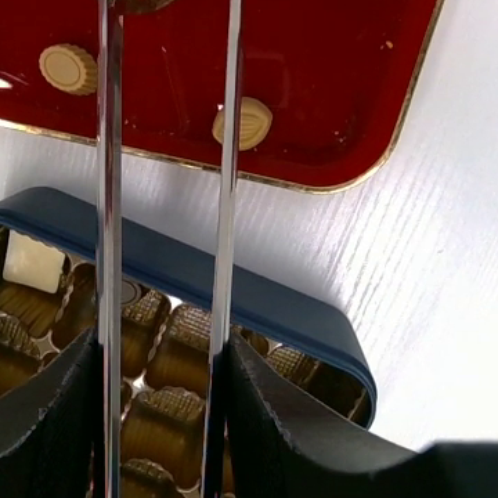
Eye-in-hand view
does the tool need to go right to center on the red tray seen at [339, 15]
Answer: yes
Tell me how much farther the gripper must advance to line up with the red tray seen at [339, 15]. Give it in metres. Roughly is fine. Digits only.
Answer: 0.14
